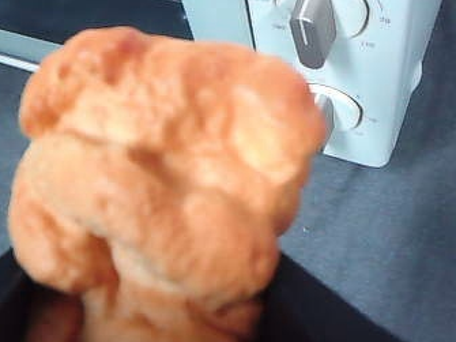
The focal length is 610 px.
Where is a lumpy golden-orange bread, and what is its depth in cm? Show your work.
Location: (164, 166)
Edges: (9, 221), (277, 251)
Span in pixels = sqrt((277 - 9)**2 + (251 - 221)**2) = 270 px
Real span ~ 4.2 cm
Distance from the camera = focal length * real span / span in pixels = 610 * 4.2 / 270 = 9.5 cm
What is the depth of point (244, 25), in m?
0.283
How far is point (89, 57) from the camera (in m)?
0.098
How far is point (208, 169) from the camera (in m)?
0.093
